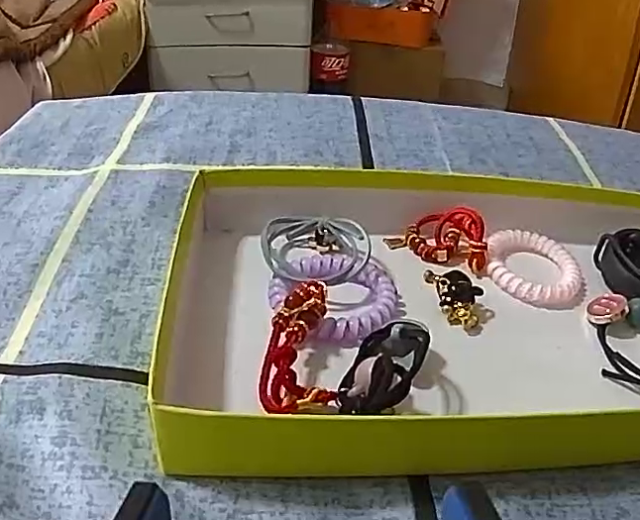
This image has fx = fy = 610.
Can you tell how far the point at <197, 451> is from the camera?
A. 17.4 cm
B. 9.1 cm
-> A
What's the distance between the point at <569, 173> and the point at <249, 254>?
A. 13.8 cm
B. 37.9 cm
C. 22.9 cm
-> C
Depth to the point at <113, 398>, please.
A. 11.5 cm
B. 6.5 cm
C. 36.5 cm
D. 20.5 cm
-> D
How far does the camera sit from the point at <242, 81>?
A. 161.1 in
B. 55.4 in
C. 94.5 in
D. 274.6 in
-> B
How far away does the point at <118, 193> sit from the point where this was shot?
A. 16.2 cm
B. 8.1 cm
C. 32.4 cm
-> C
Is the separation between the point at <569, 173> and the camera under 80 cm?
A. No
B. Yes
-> B
